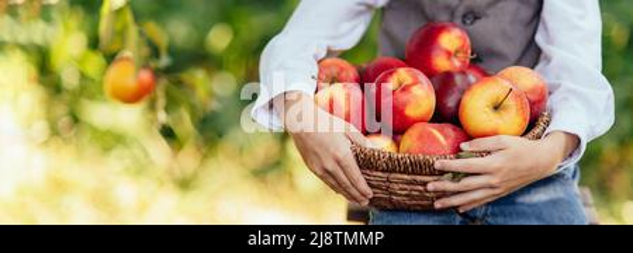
Q: How far back from the lens is the blue jeans at <508, 210>? Report lengths in metres. Use a full sentence.
A: In this image, the depth of the blue jeans at <508, 210> is roughly 1.88 metres.
Q: How far back from the lens is the wicker basket at <412, 174>? Report lengths in metres. Use a full sentence.
A: In this image, the depth of the wicker basket at <412, 174> is roughly 1.65 metres.
Q: How far back from the lens is the red apple at <494, 108>? Report lengths in metres. Use a full sentence.
A: In this image, the depth of the red apple at <494, 108> is roughly 1.69 metres.
Q: How far back from the lens is the blurred apple in background at <128, 80>? Report lengths in metres. Use a full sentence.
A: In this image, the depth of the blurred apple in background at <128, 80> is roughly 2.23 metres.
Q: How far back from the lens is the spot at pixel <615, 204>? Report lengths in metres. Use a full sentence.
A: In this image, the depth of the spot at pixel <615, 204> is roughly 2.70 metres.
Q: How far back from the lens is the spot at pixel <189, 40>? Report lengths in metres. Use a full sentence.
A: In this image, the depth of the spot at pixel <189, 40> is roughly 2.55 metres.
Q: Need depth of the spot at pixel <621, 127> from the camera. Report lengths in metres. Use a full sentence.
A: In camera coordinates, the spot at pixel <621, 127> has a depth of 2.56 metres.
Q: How far does the spot at pixel <49, 197> lie from the point of view of this shot? Report lengths in metres. Use a full sentence.
A: The range from the camera to the spot at pixel <49, 197> is 2.61 metres.
